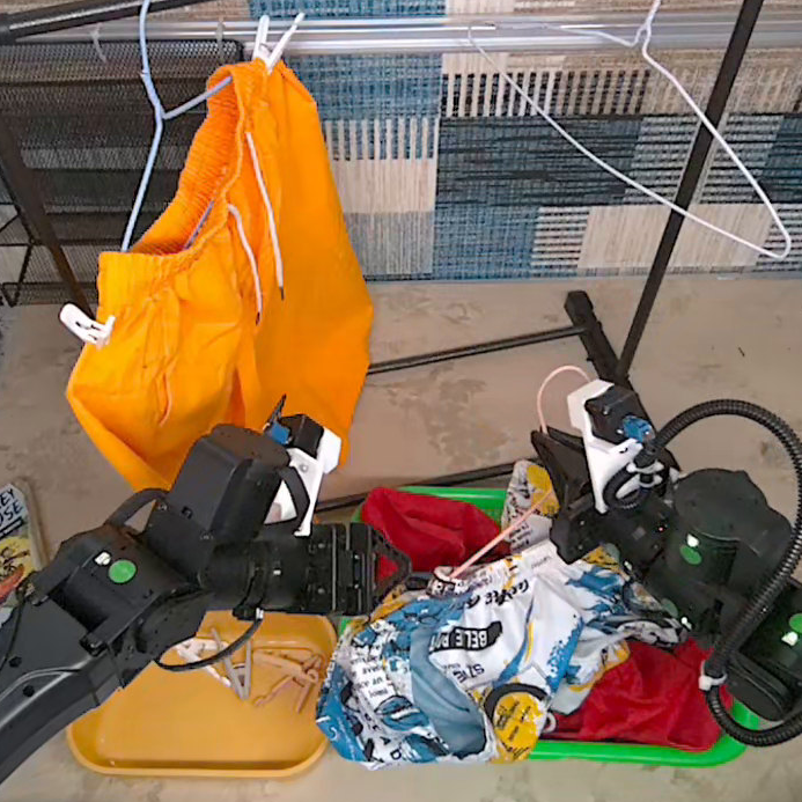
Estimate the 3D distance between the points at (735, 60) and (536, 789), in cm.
68.1
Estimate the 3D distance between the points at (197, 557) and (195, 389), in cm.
24.8
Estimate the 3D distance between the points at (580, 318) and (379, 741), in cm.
64.3
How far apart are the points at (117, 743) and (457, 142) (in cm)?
77.5
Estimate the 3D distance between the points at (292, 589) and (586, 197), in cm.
74.8
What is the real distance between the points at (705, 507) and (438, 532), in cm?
36.6
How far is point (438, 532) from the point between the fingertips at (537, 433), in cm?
19.2
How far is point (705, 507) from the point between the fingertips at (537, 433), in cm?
20.4
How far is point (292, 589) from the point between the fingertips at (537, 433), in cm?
24.9
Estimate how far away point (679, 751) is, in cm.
73.8
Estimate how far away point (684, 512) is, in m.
0.554
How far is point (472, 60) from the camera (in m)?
1.014
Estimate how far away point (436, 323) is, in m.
1.189
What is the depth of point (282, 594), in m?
0.626
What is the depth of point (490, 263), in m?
1.255
